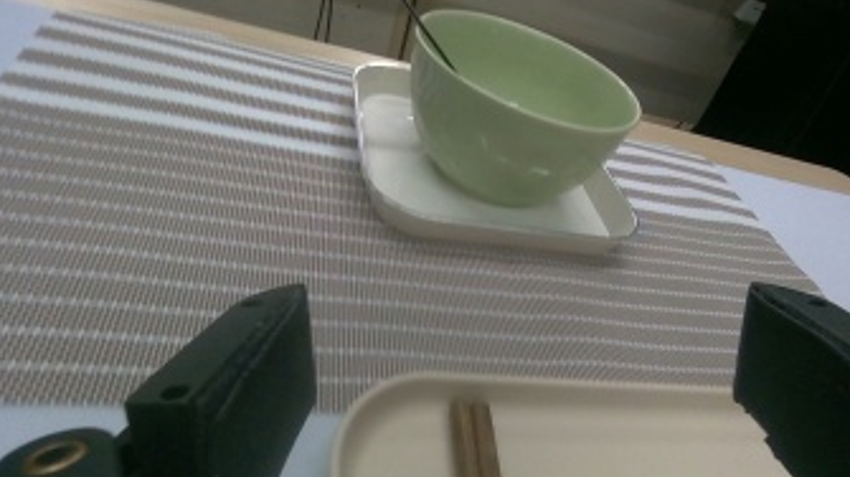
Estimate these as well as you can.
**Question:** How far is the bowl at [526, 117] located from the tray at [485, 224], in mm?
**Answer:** That's roughly 55 mm.

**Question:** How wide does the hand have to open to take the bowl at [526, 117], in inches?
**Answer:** My estimate is 3.9 in.

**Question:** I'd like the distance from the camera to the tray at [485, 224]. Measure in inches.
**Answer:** Estimated at 10.4 in.

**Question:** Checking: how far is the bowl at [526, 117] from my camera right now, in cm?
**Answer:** 23.2 cm.

